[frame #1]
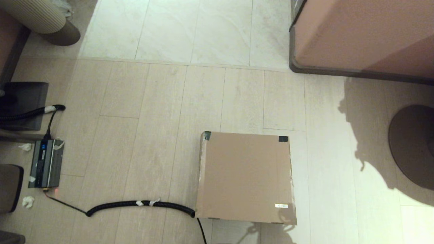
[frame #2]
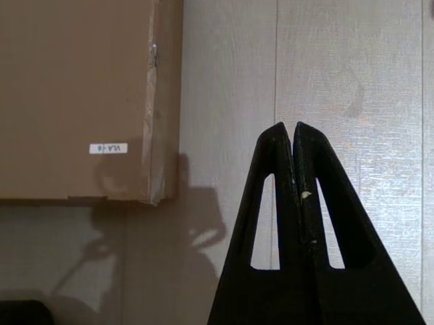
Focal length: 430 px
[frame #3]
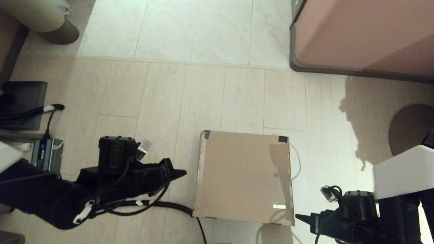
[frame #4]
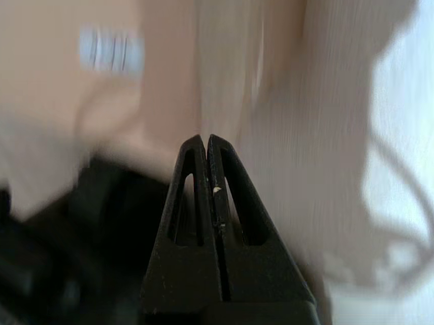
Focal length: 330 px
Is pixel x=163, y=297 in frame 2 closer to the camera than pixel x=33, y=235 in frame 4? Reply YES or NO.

NO.

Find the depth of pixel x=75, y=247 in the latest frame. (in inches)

12.6 in.

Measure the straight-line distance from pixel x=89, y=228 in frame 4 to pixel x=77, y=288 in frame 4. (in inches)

2.8 in.

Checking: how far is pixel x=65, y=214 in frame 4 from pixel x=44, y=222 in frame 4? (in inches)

0.9 in.

